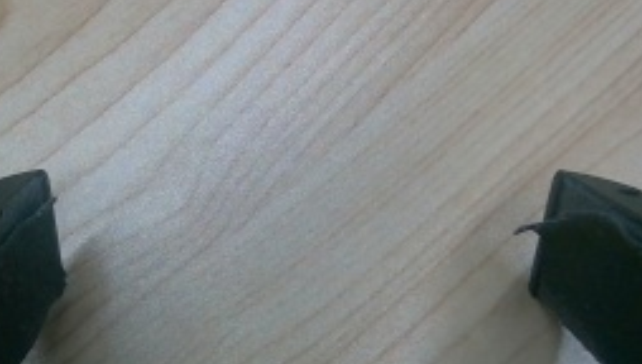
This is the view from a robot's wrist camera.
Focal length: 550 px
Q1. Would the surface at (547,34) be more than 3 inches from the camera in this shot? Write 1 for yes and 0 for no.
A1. 1

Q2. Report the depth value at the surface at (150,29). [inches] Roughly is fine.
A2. around 5 inches

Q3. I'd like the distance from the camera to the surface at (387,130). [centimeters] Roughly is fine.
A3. around 12 centimeters

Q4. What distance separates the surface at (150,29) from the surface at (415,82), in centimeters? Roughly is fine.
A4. around 6 centimeters

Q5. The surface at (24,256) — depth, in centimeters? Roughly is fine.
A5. around 7 centimeters

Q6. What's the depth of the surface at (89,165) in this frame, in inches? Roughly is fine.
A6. around 4 inches

